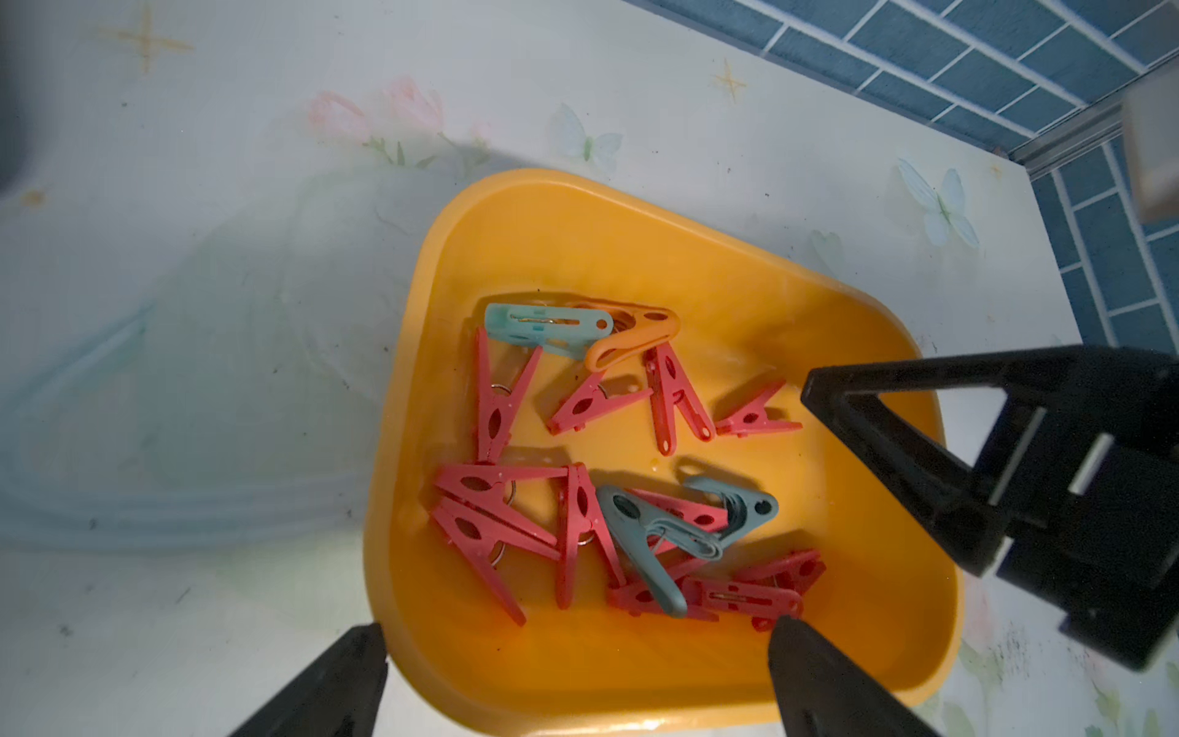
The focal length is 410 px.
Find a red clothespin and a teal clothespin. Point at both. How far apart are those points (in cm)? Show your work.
Red clothespin: pixel (669, 382), depth ≈ 20.7 cm
Teal clothespin: pixel (562, 331), depth ≈ 19.0 cm
Difference across the image ≈ 5.7 cm
Depth difference = 20.7 - 19.0 = 1.7 cm
Distance = sqrt(difference across the image^2 + depth difference^2) = sqrt(5.7^2 + 1.7^2) = 5.9 cm
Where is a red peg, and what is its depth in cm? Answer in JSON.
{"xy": [497, 408], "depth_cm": 17.7}
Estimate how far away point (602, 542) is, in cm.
18.1
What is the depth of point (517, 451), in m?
0.184
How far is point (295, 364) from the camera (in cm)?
16.1
